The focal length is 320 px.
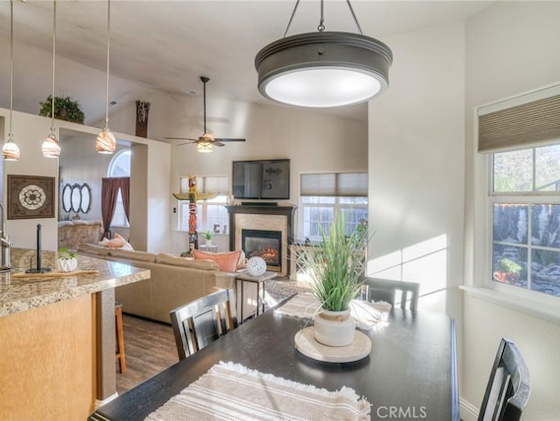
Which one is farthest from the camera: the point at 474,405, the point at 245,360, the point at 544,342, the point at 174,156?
the point at 174,156

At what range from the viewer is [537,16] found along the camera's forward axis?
1933 millimetres

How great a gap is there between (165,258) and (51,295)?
2.15 meters

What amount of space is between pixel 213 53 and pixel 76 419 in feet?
12.5

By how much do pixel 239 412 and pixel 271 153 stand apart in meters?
6.04

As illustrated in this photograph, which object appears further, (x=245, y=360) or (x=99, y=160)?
(x=99, y=160)

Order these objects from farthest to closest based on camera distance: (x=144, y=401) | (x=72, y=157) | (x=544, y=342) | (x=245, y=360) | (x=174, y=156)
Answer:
(x=72, y=157) > (x=174, y=156) > (x=544, y=342) > (x=245, y=360) > (x=144, y=401)

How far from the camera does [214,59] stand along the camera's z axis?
4.19m

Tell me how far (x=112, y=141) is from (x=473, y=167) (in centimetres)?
293

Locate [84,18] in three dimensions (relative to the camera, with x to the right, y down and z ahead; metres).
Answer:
(-2.25, -2.20, 3.62)

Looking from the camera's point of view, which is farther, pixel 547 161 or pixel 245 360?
pixel 547 161

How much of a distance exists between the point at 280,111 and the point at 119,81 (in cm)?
359

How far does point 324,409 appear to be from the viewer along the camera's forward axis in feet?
3.23

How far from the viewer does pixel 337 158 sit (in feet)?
19.9

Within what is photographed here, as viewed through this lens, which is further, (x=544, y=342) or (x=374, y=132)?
(x=374, y=132)

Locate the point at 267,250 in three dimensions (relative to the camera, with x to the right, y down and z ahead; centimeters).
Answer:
(-27, 84, 670)

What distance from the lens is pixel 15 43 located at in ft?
16.8

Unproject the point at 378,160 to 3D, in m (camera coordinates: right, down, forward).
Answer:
(0.84, -0.43, 2.78)

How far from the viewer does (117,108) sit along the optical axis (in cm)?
815

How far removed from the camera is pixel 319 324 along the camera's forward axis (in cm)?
141

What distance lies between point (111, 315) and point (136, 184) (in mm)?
6049

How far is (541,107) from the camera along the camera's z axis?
1.93m

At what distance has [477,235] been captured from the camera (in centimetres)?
238
